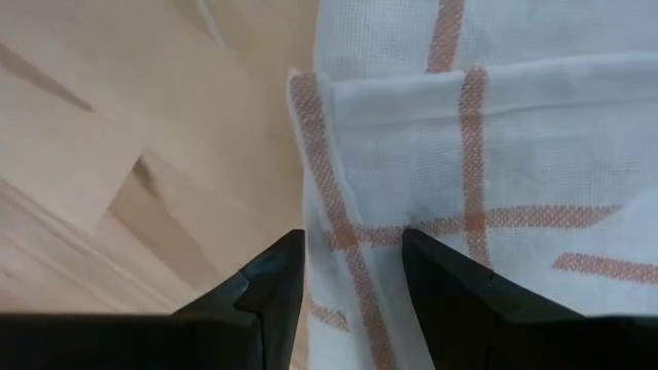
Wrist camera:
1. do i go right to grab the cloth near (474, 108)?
Yes
